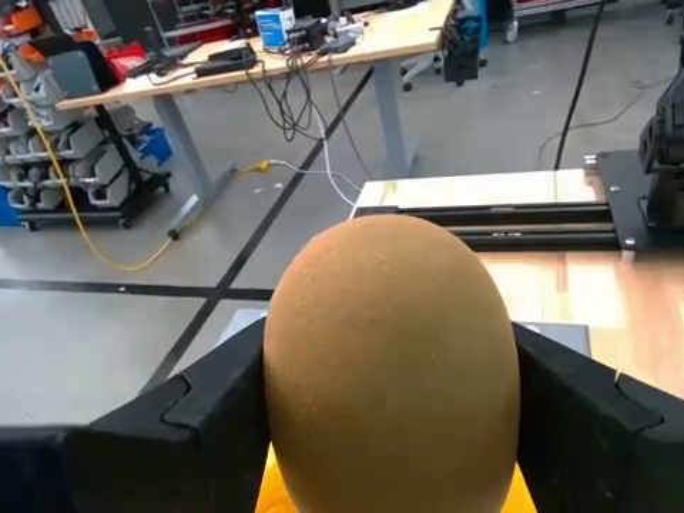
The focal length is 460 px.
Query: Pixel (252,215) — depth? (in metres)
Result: 2.52
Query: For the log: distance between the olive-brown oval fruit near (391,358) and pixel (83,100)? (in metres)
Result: 2.52
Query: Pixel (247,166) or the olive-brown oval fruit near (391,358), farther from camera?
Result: pixel (247,166)
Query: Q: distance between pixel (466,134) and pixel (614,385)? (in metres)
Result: 2.81
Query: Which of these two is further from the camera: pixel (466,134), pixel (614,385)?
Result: pixel (466,134)
